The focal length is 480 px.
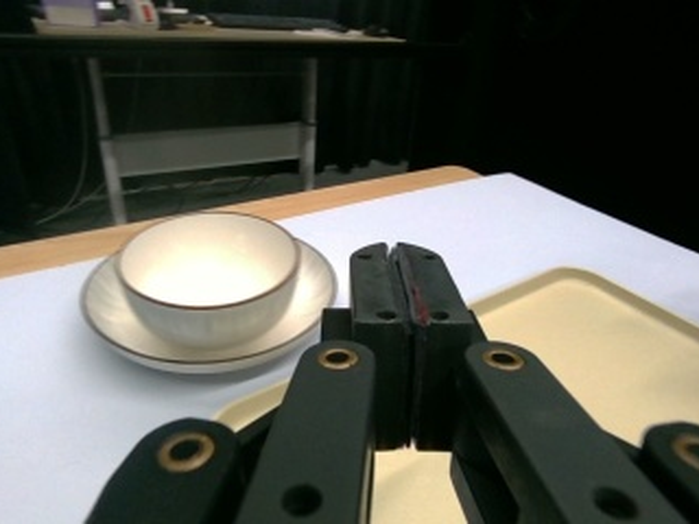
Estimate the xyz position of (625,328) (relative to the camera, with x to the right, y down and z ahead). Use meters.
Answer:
(0.230, 0.055, 0.394)

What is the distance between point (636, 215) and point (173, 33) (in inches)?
48.72

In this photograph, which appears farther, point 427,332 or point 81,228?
point 81,228

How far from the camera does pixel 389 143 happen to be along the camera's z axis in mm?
2643

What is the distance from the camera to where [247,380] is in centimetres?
31.3

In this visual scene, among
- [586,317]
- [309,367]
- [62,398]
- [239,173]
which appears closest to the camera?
[309,367]

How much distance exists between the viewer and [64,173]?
1.67 m

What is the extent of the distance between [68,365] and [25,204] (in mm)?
1392

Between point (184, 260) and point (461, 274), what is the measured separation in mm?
253

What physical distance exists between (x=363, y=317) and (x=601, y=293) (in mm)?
424

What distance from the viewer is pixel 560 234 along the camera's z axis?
54.4cm

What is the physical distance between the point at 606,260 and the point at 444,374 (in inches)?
19.29

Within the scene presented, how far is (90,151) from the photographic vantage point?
168.4 centimetres

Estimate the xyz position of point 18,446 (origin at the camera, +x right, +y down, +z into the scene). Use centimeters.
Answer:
(-18.3, 10.2, 25.8)

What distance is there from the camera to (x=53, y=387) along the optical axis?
29.4cm

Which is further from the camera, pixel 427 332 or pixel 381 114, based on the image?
pixel 381 114

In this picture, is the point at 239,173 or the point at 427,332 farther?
the point at 239,173

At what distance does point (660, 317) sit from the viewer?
1.319 feet

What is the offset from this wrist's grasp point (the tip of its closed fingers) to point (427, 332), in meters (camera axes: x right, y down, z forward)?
(0.004, 0.004, -0.035)

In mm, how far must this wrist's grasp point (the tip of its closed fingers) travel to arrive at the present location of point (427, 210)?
468

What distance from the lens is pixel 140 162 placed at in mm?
1646

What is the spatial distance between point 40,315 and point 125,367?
0.09 meters

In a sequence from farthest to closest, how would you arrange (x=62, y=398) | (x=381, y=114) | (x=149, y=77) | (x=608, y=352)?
(x=381, y=114), (x=149, y=77), (x=608, y=352), (x=62, y=398)

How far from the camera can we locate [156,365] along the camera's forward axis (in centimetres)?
28.5

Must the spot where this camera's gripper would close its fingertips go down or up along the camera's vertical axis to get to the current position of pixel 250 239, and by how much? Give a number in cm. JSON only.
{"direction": "up", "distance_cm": 2.4}

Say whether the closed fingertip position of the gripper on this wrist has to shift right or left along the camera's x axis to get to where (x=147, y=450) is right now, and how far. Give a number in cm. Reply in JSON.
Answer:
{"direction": "left", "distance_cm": 3.2}

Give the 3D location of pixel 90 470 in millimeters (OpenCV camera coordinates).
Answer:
(-138, 111, 250)
